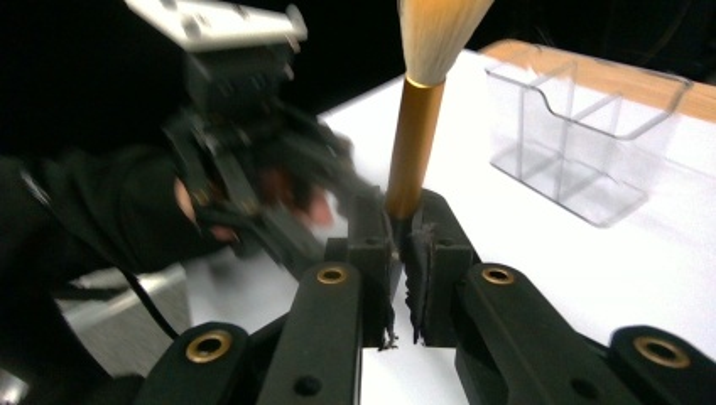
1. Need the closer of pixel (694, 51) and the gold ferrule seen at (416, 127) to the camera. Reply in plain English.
Between pixel (694, 51) and the gold ferrule seen at (416, 127), the one that comes first in depth is the gold ferrule seen at (416, 127).
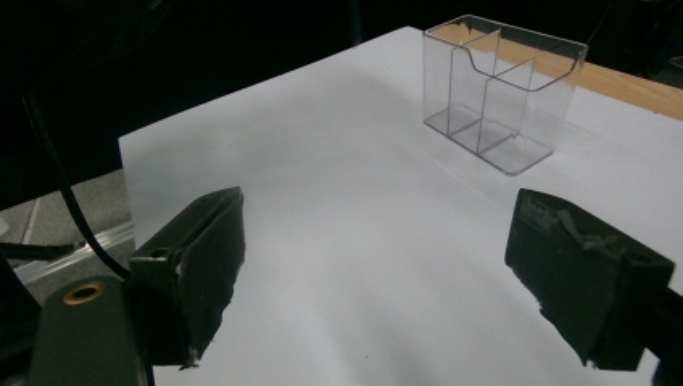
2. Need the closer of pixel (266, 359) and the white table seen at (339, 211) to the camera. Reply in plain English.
Between pixel (266, 359) and the white table seen at (339, 211), the one that comes first in depth is pixel (266, 359).
